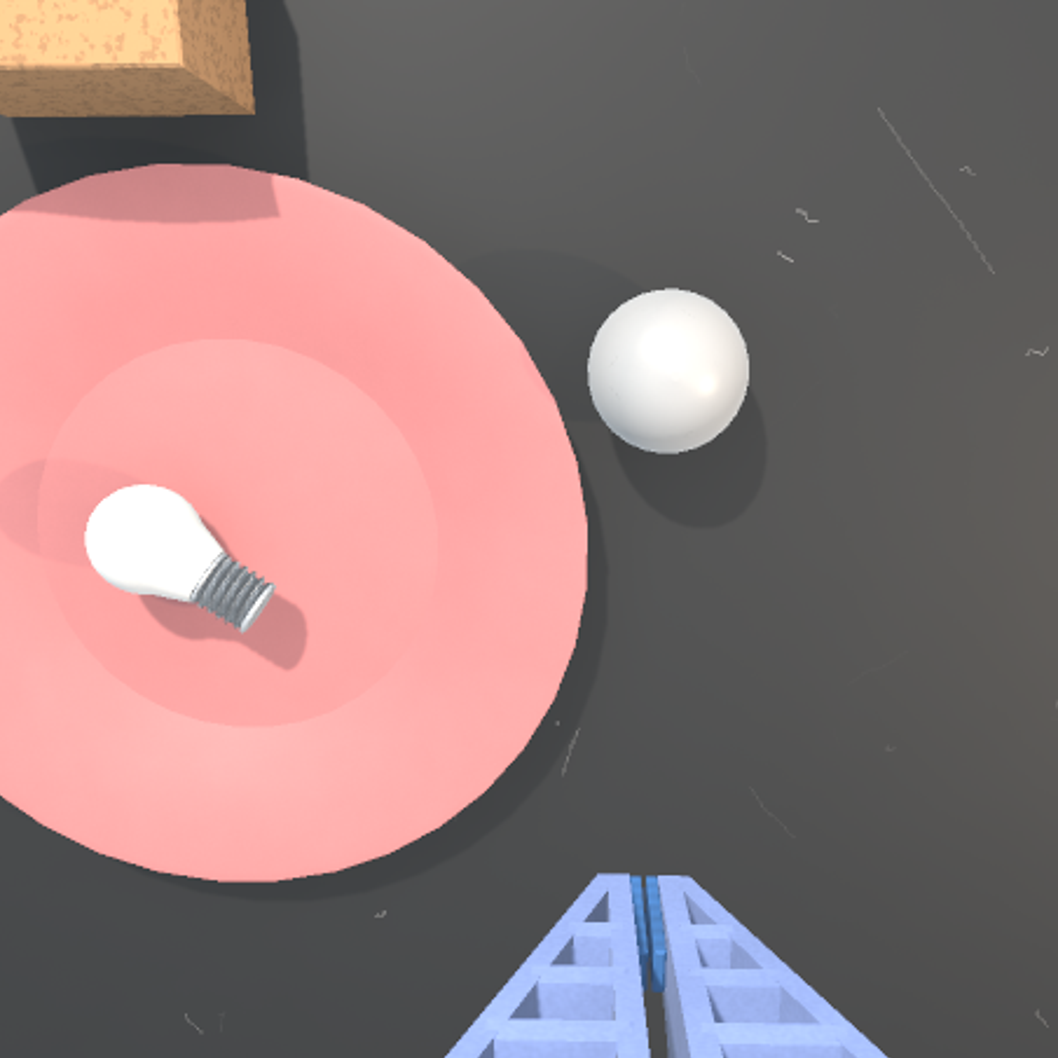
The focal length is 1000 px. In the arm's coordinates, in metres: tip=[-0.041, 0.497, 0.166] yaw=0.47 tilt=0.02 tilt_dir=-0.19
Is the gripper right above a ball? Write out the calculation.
Ball: pixel (668, 371)
Where the gripper would land: (606, 606)
Offset right in the picture ≈ 0.013 m
Offset up in the picture ≈ 0.073 m
Picture right, in the arm's axes = (cos(yaw), sin(yaw)) = (cos(0.47), sin(0.47)) = (0.892, 0.453)
Picture up, in the arm's axes = (-sin(yaw), cos(yaw)) = (-0.453, 0.892)
Move = offset right * picture right + offset up * picture up = 0.013 * (0.892, 0.453) + 0.073 * (-0.453, 0.892) = (-0.021, 0.071) m
Goal = tip + move = (-0.041, 0.497) + (-0.021, 0.071) = (-0.062, 0.568) m
Distance to move = sqrt((-0.021)^2 + 0.071^2) = 0.074 m
Lined up (within 0.02 m)? 0.074 >= 0.02, so no
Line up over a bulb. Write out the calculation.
Bulb: pixel (172, 555)
Where the gripper would land: (606, 606)
Offset right in the picture ≈ -0.118 m
Offset up in the picture ≈ 0.022 m
Picture right, in the arm's axes = (cos(yaw), sin(yaw)) = (cos(0.47), sin(0.47)) = (0.892, 0.453)
Picture up, in the arm's axes = (-sin(yaw), cos(yaw)) = (-0.453, 0.892)
Move = offset right * picture right + offset up * picture up = -0.118 * (0.892, 0.453) + 0.022 * (-0.453, 0.892) = (-0.115, -0.034) m
Goal = tip + move = (-0.041, 0.497) + (-0.115, -0.034) = (-0.156, 0.463) m
Distance to move = sqrt((-0.115)^2 + (-0.034)^2) = 0.120 m
Lined up before the move (within 0.02 m)? 0.120 >= 0.02, so no
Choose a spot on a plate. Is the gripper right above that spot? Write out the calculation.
Plate: pixel (293, 464)
Where the gripper would land: (606, 606)
Offset right in the picture ≈ -0.091 m
Offset up in the picture ≈ 0.043 m
Picture right, in the arm's axes = (cos(yaw), sin(yaw)) = (cos(0.47), sin(0.47)) = (0.892, 0.453)
Picture up, in the arm's axes = (-sin(yaw), cos(yaw)) = (-0.453, 0.892)
Move = offset right * picture right + offset up * picture up = -0.091 * (0.892, 0.453) + 0.043 * (-0.453, 0.892) = (-0.101, -0.003) m
Goal = tip + move = (-0.041, 0.497) + (-0.101, -0.003) = (-0.142, 0.494) m
Distance to move = sqrt((-0.101)^2 + (-0.003)^2) = 0.101 m
Lined up (within 0.02 m)? 0.101 >= 0.02, so no
